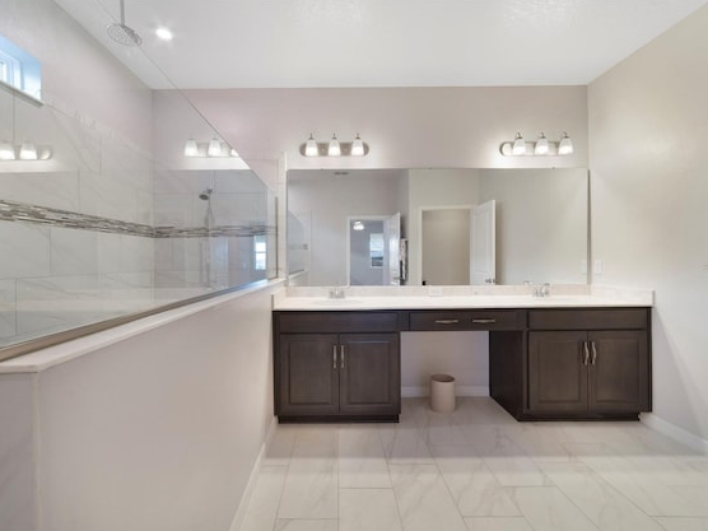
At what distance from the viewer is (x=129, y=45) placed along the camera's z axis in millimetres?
1955

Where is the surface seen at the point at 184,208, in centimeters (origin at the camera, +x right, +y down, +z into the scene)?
(-96, -32, 192)

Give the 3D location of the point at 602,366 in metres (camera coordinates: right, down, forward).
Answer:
(1.71, 0.69, 2.46)

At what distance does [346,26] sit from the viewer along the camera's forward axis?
6.91ft

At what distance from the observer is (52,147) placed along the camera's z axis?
1.33m

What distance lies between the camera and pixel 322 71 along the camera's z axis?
8.47 ft

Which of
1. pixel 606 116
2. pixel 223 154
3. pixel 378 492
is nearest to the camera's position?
pixel 378 492

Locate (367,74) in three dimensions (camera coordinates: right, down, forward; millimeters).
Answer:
(94, -1436, 2627)

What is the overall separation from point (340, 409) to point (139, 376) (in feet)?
6.00

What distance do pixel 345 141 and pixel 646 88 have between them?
2.07 metres

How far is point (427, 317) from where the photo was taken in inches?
95.3

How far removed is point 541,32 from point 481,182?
3.40 feet

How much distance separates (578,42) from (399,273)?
197 cm

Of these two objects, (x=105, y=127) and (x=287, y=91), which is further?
(x=287, y=91)

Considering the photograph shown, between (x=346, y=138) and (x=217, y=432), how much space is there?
2333 millimetres

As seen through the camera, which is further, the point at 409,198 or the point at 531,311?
the point at 409,198

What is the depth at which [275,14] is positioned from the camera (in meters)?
2.00

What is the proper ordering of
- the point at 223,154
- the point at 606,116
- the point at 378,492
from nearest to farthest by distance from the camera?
the point at 378,492 < the point at 223,154 < the point at 606,116

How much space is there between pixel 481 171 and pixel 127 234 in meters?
2.58

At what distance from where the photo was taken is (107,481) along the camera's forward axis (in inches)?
25.5

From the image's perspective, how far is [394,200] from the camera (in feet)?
9.60

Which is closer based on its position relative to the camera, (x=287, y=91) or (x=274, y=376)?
(x=274, y=376)

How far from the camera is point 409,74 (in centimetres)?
265
